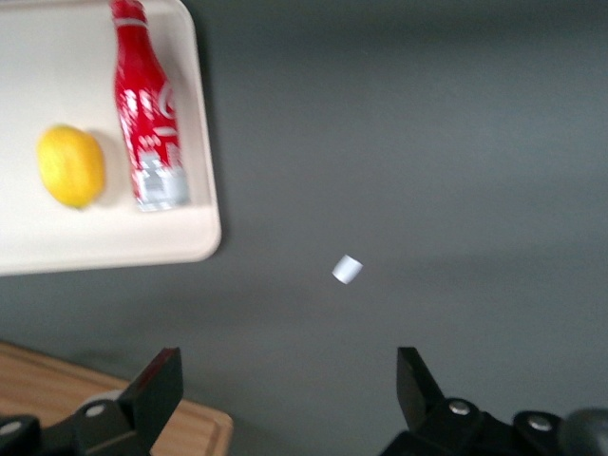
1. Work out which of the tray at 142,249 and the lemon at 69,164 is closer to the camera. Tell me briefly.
It looks like the lemon is nearer.
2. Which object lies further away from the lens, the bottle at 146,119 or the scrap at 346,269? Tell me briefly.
I'd go with the scrap.
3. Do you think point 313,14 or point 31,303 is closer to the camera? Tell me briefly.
Point 313,14 is nearer.
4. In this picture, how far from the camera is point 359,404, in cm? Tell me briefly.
About 45.0cm from the camera.
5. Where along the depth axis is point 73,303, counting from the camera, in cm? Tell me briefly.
Around 41.9cm.
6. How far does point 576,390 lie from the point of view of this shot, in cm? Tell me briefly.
The camera is 44.9cm from point 576,390.
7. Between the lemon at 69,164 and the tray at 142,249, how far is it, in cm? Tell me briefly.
My estimate is 11.3cm.
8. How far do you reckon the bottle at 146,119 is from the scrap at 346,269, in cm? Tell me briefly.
My estimate is 25.5cm.
